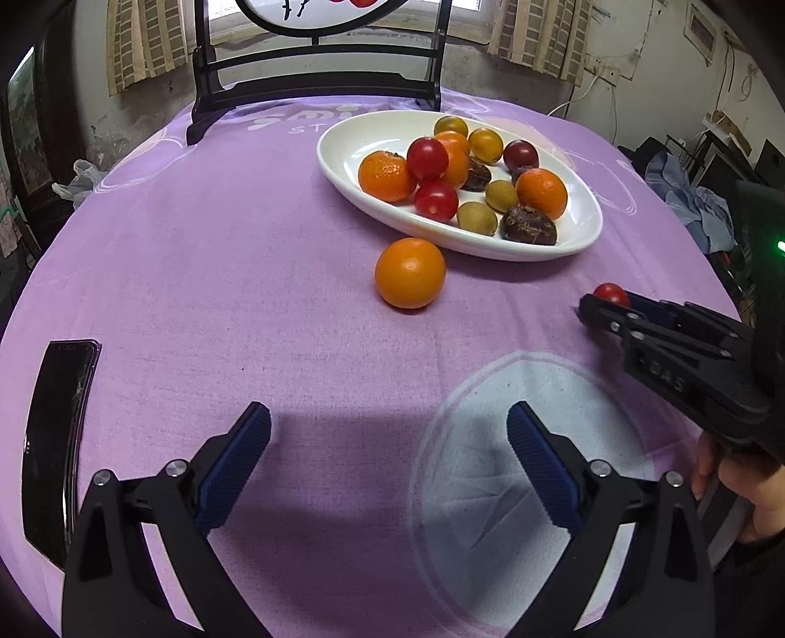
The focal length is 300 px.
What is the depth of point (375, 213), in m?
0.17
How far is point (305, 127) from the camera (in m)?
0.29
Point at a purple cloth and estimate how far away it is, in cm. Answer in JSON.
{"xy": [216, 266], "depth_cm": 17.3}
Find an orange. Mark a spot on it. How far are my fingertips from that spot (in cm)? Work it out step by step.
Where the fingertips would meet: pixel (387, 402), depth ≈ 13.1 cm
Orange: pixel (410, 271), depth ≈ 14.7 cm
Forward = object depth − fingertip depth = 14.7 − 13.1 = 1.6 cm
Right of the fingertips ≈ 1.1 cm
Down from the fingertips ≈ -6.1 cm
Total distance = √(forward² + right² + down²) = √(1.6² + 1.1² + (-6.1)²) = 6.4 cm
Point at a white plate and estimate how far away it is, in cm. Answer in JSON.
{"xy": [358, 136], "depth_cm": 25.8}
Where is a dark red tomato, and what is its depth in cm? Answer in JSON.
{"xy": [437, 198], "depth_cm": 18.3}
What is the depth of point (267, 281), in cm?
17.1
